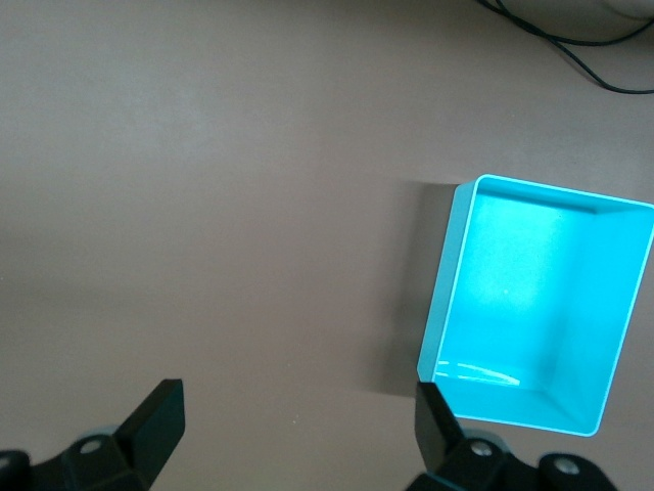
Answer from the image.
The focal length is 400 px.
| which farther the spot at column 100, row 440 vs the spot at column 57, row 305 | The spot at column 57, row 305 |
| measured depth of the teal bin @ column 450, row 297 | 52 centimetres |
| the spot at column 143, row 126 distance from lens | 57 centimetres |
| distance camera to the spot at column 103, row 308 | 60 centimetres |
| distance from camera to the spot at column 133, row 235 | 59 centimetres |
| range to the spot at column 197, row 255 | 59 centimetres |
